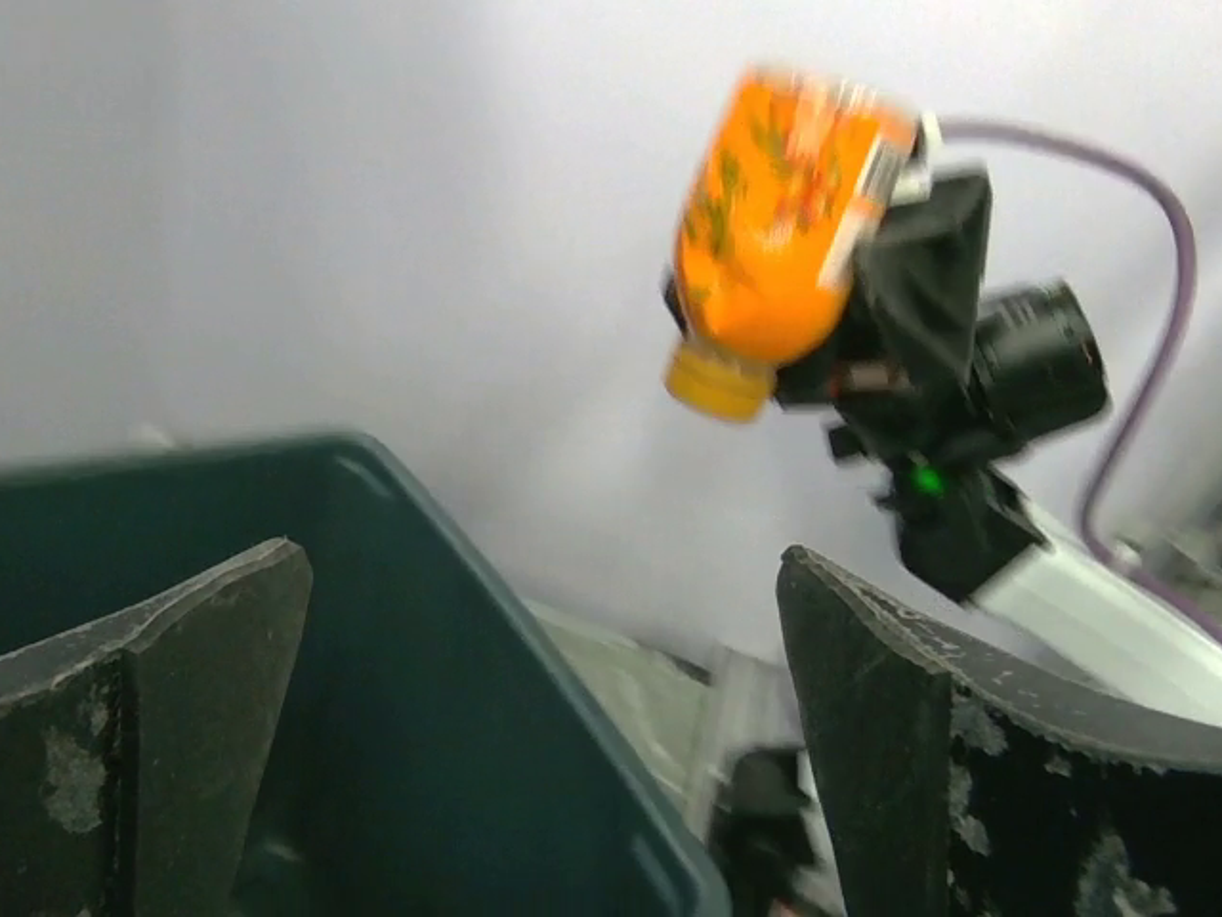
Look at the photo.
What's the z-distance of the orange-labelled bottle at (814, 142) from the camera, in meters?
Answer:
About 0.265 metres
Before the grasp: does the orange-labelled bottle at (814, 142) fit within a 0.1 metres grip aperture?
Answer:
Yes
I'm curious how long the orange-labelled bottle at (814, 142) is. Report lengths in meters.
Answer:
About 0.118 metres
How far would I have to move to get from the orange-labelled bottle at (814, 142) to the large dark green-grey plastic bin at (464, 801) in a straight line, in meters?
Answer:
About 0.329 metres
